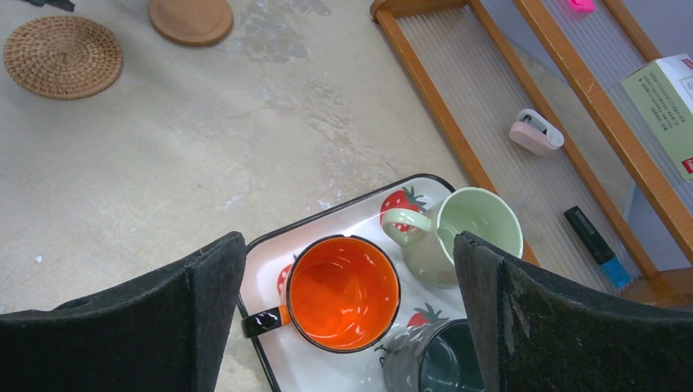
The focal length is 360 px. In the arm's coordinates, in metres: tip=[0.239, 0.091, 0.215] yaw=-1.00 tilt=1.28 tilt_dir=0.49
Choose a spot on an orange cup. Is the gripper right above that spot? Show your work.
Orange cup: pixel (340, 290)
Where the gripper would land: (295, 294)
Error right in the image ≈ 0.042 m
Error up in the image ≈ 0.005 m
Image right, in the arm's axes = (cos(yaw), sin(yaw)) = (cos(-1.00), sin(-1.00)) = (0.540, -0.841)
Image up, in the arm's axes = (-sin(yaw), cos(yaw)) = (0.841, 0.540)
Move = error right × image right + error up × image up = 0.042 × (0.540, -0.841) + 0.005 × (0.841, 0.540) = (0.027, -0.033) m
Goal = tip + move = (0.239, 0.091) + (0.027, -0.033) = (0.266, 0.058) m
Distance to move = √(0.027² + (-0.033)²) = 0.043 m
Lined up (within 0.02 m)? 0.043 ≥ 0.02, so no
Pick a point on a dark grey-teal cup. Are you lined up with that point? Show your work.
Dark grey-teal cup: pixel (417, 350)
Where the gripper would land: (295, 294)
Error right in the image ≈ 0.092 m
Error up in the image ≈ -0.048 m
Image right, in the arm's axes = (cos(yaw), sin(yaw)) = (cos(-1.00), sin(-1.00)) = (0.540, -0.841)
Image up, in the arm's axes = (-sin(yaw), cos(yaw)) = (0.841, 0.540)
Move = error right × image right + error up × image up = 0.092 × (0.540, -0.841) + (-0.048) × (0.841, 0.540) = (0.009, -0.103) m
Goal = tip + move = (0.239, 0.091) + (0.009, -0.103) = (0.248, -0.012) m
Distance to move = √(0.009² + (-0.103)²) = 0.103 m
Lined up (within 0.02 m)? 0.103 ≥ 0.02, so no
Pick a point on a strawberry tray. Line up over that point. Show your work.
Strawberry tray: pixel (306, 369)
Where the gripper would land: (295, 294)
Error right in the image ≈ 0.015 m
Error up in the image ≈ -0.064 m
Image right, in the arm's axes = (cos(yaw), sin(yaw)) = (cos(-1.00), sin(-1.00)) = (0.540, -0.841)
Image up, in the arm's axes = (-sin(yaw), cos(yaw)) = (0.841, 0.540)
Move = error right × image right + error up × image up = 0.015 × (0.540, -0.841) + (-0.064) × (0.841, 0.540) = (-0.046, -0.047) m
Goal = tip + move = (0.239, 0.091) + (-0.046, -0.047) = (0.193, 0.044) m
Distance to move = √((-0.046)² + (-0.047)²) = 0.066 m
Already lined up (within 0.02 m)? 0.066 ≥ 0.02, so no
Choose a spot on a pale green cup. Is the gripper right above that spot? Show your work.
Pale green cup: pixel (472, 210)
Where the gripper would land: (295, 294)
Error right in the image ≈ 0.160 m
Error up in the image ≈ 0.078 m
Image right, in the arm's axes = (cos(yaw), sin(yaw)) = (cos(-1.00), sin(-1.00)) = (0.540, -0.841)
Image up, in the arm's axes = (-sin(yaw), cos(yaw)) = (0.841, 0.540)
Move = error right × image right + error up × image up = 0.160 × (0.540, -0.841) + 0.078 × (0.841, 0.540) = (0.152, -0.092) m
Goal = tip + move = (0.239, 0.091) + (0.152, -0.092) = (0.391, -0.001) m
Distance to move = √(0.152² + (-0.092)²) = 0.178 m
Lined up (within 0.02 m)? 0.178 ≥ 0.02, so no
